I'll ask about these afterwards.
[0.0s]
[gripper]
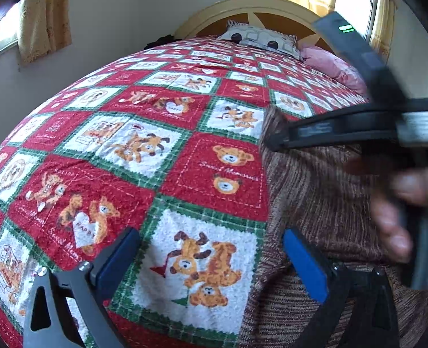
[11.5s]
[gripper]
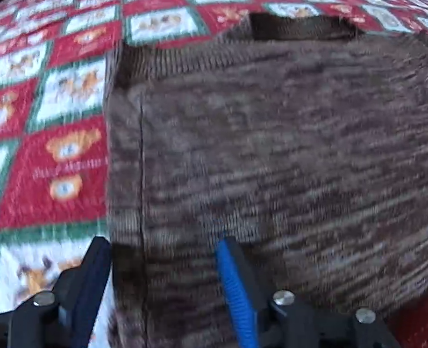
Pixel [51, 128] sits 20 centimetres from the camera.
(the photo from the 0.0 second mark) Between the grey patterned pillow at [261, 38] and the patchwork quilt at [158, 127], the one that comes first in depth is the patchwork quilt.
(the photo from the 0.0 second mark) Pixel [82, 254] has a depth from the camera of 9 centimetres.
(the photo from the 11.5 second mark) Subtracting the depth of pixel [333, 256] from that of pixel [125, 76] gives 8 centimetres.
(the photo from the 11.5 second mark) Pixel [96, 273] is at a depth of 9 centimetres.
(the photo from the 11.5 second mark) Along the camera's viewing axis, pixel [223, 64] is 22 centimetres out.
